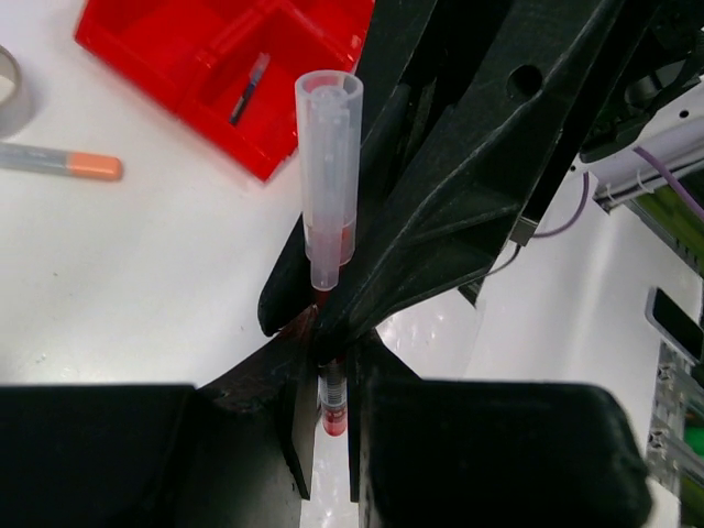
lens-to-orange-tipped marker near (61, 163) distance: 41.1 cm.
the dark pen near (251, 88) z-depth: 53.5 cm.
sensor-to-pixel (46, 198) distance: 40.9 cm.
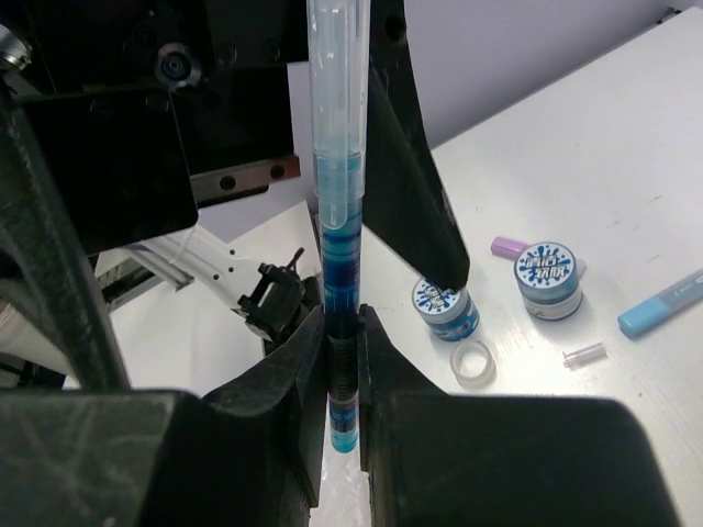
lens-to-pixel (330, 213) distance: 9.2 cm.
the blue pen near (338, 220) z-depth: 9.4 cm.
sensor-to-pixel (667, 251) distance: 48.1 cm.
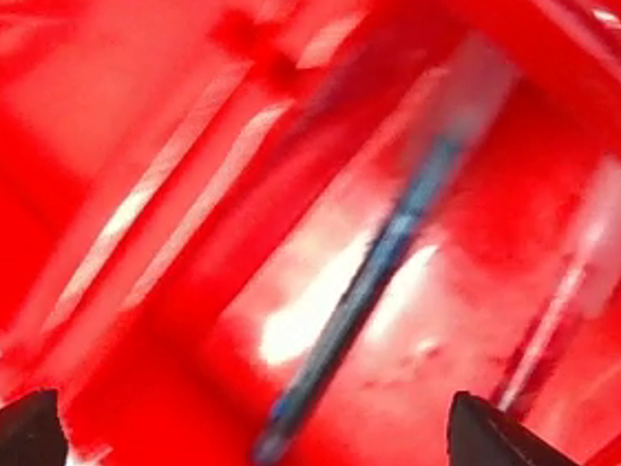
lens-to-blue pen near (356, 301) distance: 22.7 cm.
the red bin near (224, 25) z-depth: 14.6 cm.
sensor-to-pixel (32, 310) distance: 17.8 cm.
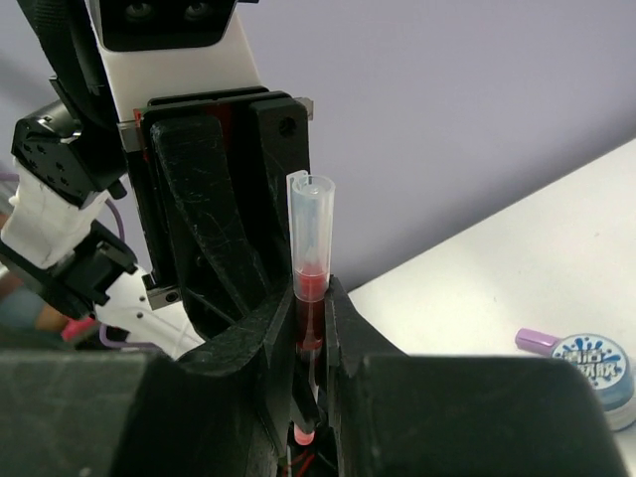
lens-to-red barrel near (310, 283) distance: 12.0 cm.
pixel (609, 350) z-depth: 34.7 cm.
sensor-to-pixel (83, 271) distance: 42.6 cm.
